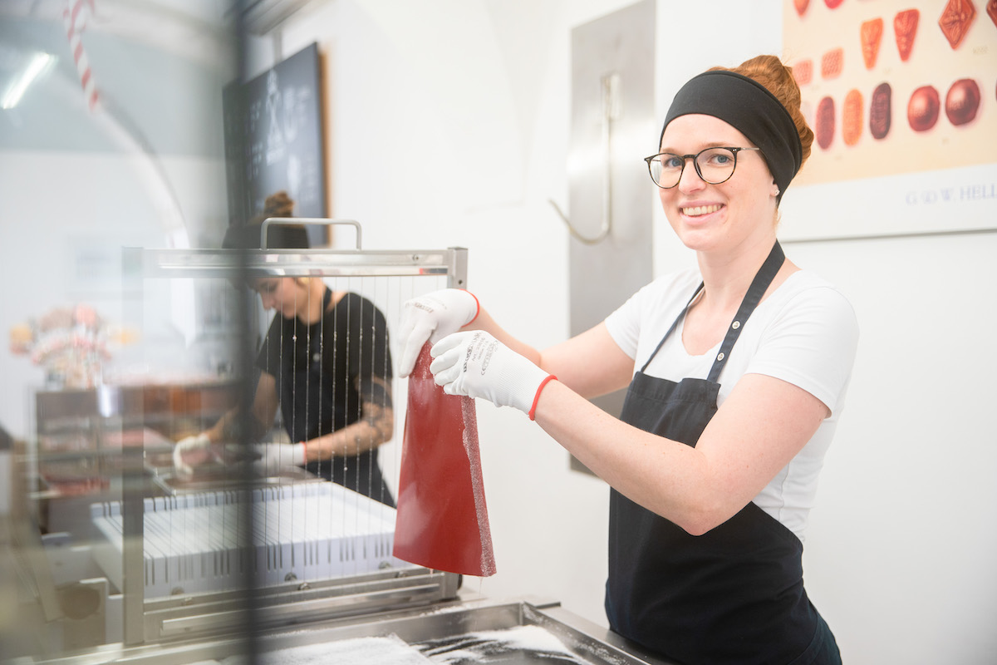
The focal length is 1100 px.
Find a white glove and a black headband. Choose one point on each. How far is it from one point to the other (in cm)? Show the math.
White glove: pixel (487, 371), depth ≈ 124.8 cm
Black headband: pixel (744, 118), depth ≈ 133.9 cm
Difference across the image ≈ 43.7 cm
Depth difference = 133.9 - 124.8 = 9.1 cm
Distance = √(difference across the image² + depth difference²) = √(43.7² + 9.1²) = 44.6 cm
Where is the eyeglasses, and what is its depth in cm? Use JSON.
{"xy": [702, 160], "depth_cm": 136.8}
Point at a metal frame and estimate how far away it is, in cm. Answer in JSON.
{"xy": [289, 594], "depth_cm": 141.3}
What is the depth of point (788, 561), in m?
1.348
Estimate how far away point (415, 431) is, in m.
1.332
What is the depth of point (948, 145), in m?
1.743
